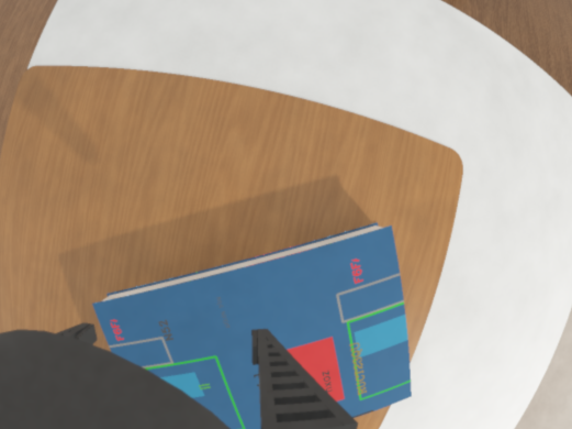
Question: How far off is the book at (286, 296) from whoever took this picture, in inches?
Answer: 6.7 in.

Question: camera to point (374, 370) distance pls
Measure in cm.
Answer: 17.9 cm.

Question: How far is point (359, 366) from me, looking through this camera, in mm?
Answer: 178 mm.

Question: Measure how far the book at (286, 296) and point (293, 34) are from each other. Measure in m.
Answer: 0.169 m.

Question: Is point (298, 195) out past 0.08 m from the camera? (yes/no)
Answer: Yes.

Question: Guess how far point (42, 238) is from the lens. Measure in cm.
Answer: 17.2 cm.

